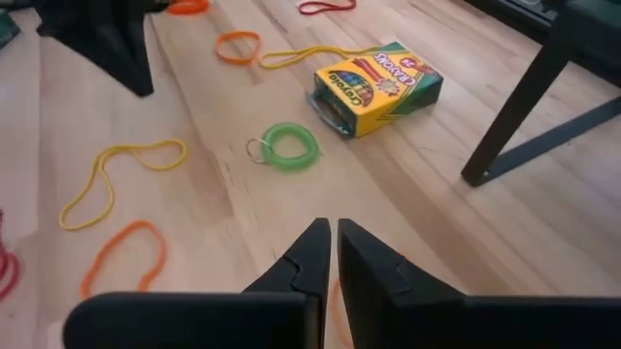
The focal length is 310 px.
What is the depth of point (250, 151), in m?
0.276
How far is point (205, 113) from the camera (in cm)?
30.6
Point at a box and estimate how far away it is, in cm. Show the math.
Location: (382, 83)
Edges: (318, 112), (425, 63)
Apparent size = sqrt((425 - 318)^2 + (112 - 63)^2) = 118 px
Physical size ≈ 11.1 cm
Distance = focal length * physical size / apparent size = 310 * 11.1 / 118 = 29.2 cm
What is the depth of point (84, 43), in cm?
23.7
